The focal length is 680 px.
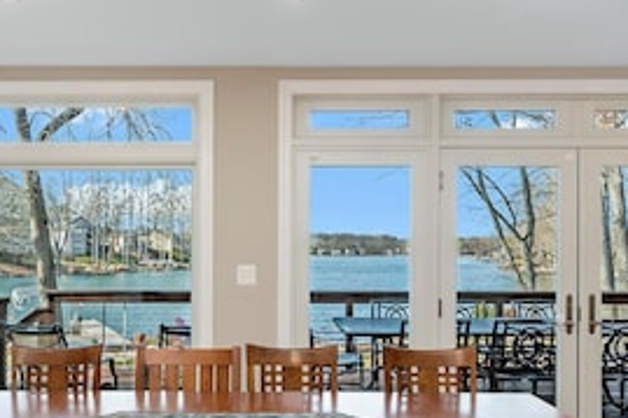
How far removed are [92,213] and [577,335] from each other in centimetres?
310

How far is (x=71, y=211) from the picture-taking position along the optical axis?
14.0ft

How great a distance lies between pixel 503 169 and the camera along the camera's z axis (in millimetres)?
4390

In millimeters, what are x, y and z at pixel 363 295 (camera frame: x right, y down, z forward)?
(294, 552, 4266)

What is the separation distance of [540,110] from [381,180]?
1.04 meters

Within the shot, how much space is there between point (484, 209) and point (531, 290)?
58 centimetres

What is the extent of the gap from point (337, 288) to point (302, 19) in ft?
5.26

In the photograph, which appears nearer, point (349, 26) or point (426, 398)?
point (426, 398)

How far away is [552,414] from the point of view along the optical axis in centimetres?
248

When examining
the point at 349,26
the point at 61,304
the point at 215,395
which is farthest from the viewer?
the point at 61,304

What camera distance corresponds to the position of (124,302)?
4.26 metres

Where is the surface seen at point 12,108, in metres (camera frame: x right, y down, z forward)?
(-1.88, -0.61, 4.23)

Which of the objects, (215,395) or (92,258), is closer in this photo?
(215,395)

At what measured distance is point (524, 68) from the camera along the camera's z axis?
14.2 ft

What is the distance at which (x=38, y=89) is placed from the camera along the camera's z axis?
414 cm

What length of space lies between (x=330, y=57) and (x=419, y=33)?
0.55 m

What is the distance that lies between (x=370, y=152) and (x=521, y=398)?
1974 mm

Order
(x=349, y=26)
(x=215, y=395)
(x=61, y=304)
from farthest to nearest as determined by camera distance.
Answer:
(x=61, y=304) → (x=349, y=26) → (x=215, y=395)

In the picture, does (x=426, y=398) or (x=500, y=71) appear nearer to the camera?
(x=426, y=398)

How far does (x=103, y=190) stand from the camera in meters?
4.27

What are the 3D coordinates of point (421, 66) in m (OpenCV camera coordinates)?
(0.61, -0.80, 4.28)

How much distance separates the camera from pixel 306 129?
14.1 feet

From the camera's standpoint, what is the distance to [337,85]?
13.9 feet
